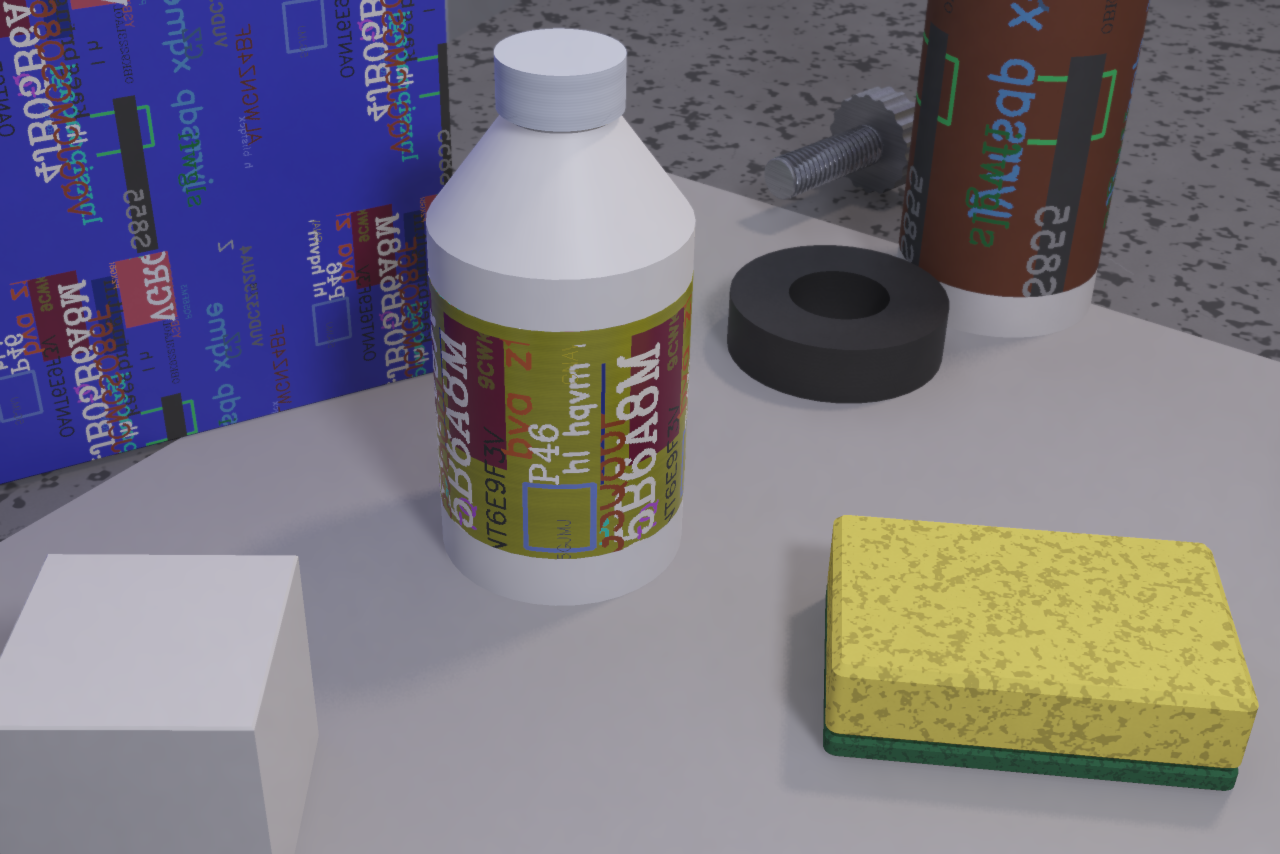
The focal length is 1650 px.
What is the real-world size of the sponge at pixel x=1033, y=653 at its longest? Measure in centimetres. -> It's 9.3 cm long.
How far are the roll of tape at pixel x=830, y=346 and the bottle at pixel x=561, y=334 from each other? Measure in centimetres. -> About 14.0 cm.
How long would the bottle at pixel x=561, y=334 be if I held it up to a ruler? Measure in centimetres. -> Estimated 14.2 cm.
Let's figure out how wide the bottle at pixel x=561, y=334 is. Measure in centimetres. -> Maybe 6.2 cm.
